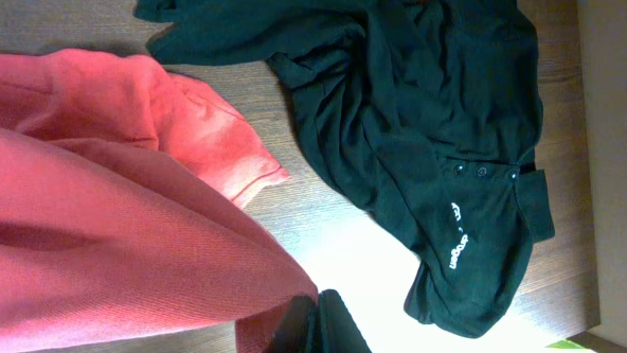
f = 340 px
Which lies at a shorter distance from the camera: point (549,84) or point (260,184)? -> Point (260,184)
Please report the distance between the lens and point (250,182). -> 0.349 m
Camera-to-point (576,243) range? -> 0.517 m
Please report the distance between the lens and point (357,48). -> 0.366 m
So how far away from us is point (5,86) in this picture? -> 0.296 m
